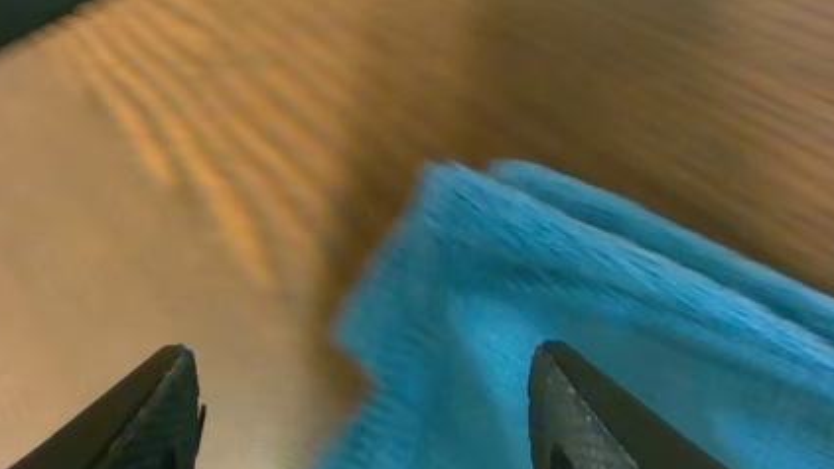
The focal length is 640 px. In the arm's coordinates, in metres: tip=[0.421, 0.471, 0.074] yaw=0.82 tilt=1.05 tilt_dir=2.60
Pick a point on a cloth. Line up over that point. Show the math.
Cloth: pixel (831, 406)
Spot straight below the gripper: (460, 465)
Gap right in the picture ≈ 0.081 m
Gap up in the picture ≈ 0.007 m
Picture right, in the arm's axes = (cos(yaw), sin(yaw)) = (cos(0.82), sin(0.82)) = (0.682, 0.731)
Picture up, in the arm's axes = (-sin(yaw), cos(yaw)) = (-0.731, 0.682)
Move = gap right × picture right + gap up × picture up = 0.081 × (0.682, 0.731) + 0.007 × (-0.731, 0.682) = (0.050, 0.064) m
Target = tip + move = (0.421, 0.471) + (0.050, 0.064) = (0.471, 0.535) m
Length of the move = √(0.050² + 0.064²) = 0.081 m
Lined up already (within 0.02 m)? 0.081 ≥ 0.02, so no
